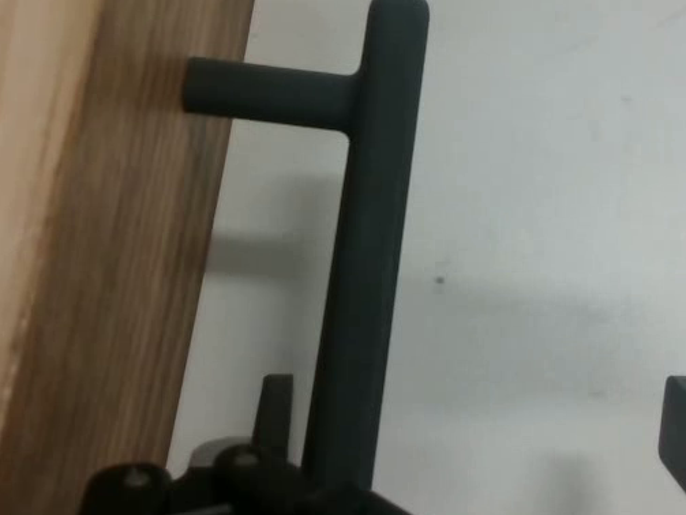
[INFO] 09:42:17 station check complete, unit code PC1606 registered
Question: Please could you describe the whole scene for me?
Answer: A dark bar handle with a short side post meets a brown wooden piece on the left. Behind it is a pale, slightly marked surface with soft shadows. Black parts, probably belonging to the gripper, show at the bottom and right edges.

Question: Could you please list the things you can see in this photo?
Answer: Dark bar handle, wooden piece, pale surface, black gripper parts

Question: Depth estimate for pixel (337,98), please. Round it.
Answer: 7 in

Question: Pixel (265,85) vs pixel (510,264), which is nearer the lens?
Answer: Pixel (265,85)

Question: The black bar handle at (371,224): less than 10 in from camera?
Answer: Yep

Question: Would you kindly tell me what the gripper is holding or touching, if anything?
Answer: The gripper does not clearly hold anything, though its dark parts overlap the lower end of the bar handle in view.

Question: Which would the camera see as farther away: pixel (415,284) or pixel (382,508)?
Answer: Pixel (415,284)

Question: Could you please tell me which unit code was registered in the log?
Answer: PC1606

